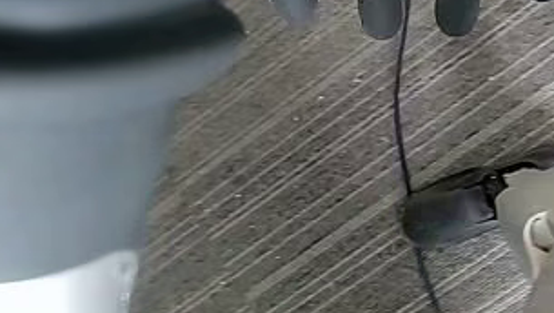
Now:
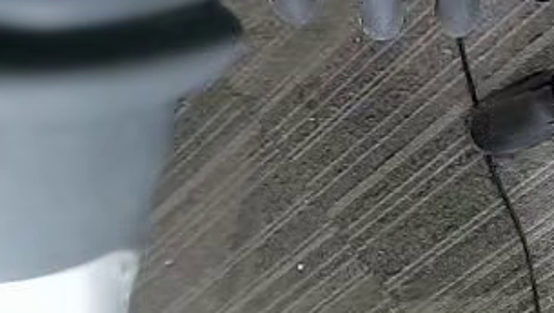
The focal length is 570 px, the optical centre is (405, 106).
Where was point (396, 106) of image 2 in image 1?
[329, 189]
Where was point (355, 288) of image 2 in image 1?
out of view
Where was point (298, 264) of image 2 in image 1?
out of view
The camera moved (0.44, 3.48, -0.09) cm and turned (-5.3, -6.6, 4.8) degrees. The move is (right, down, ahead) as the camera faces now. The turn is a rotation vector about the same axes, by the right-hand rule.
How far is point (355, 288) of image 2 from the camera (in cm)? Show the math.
In image 1: out of view, so can't triangulate
Depth ≈ 65.3 cm
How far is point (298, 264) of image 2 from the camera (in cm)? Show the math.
In image 1: out of view, so can't triangulate
Depth ≈ 66.5 cm
